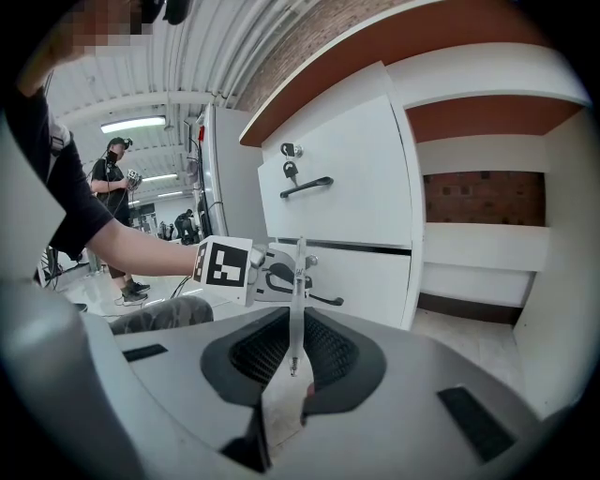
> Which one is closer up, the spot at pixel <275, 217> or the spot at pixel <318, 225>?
the spot at pixel <318, 225>
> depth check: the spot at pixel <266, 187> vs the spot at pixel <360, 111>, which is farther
the spot at pixel <266, 187>
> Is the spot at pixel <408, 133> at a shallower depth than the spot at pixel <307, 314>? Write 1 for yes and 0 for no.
0
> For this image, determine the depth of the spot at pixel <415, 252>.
around 0.143 m
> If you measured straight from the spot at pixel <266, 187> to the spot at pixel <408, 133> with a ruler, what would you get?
around 0.280 m
